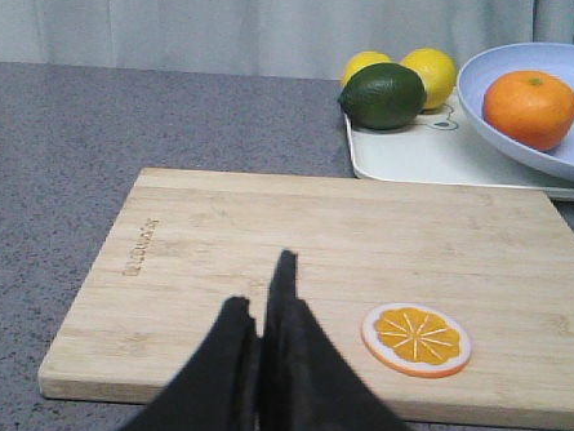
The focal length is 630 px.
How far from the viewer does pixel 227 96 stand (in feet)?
2.415

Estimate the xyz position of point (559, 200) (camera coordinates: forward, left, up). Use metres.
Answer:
(0.536, -0.227, 0.013)

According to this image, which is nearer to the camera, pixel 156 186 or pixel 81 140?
pixel 156 186

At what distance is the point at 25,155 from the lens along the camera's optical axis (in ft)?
1.872

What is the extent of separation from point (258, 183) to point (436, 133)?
24.3 centimetres

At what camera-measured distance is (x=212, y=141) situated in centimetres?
61.8

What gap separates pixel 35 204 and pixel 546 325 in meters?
0.373

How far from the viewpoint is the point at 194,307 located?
36.5cm

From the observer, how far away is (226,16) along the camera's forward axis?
0.773 metres

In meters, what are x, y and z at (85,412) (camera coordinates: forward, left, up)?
(0.315, 0.099, -0.097)

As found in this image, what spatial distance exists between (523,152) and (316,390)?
0.495 meters

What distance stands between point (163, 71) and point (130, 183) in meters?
0.321

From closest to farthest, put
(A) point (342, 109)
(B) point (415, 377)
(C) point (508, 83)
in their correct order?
(B) point (415, 377) → (C) point (508, 83) → (A) point (342, 109)

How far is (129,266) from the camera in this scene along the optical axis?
397 mm

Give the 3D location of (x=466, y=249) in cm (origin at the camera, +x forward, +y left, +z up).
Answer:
(43.5, -12.2, -2.3)

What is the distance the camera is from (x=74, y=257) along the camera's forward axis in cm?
43.1

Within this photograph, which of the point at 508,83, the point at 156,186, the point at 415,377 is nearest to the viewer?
the point at 415,377

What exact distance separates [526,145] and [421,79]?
13.2cm

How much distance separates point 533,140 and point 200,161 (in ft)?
0.977

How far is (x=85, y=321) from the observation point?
0.348 meters

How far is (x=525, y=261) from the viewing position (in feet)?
1.402

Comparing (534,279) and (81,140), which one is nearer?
(534,279)

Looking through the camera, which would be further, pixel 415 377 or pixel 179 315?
pixel 179 315
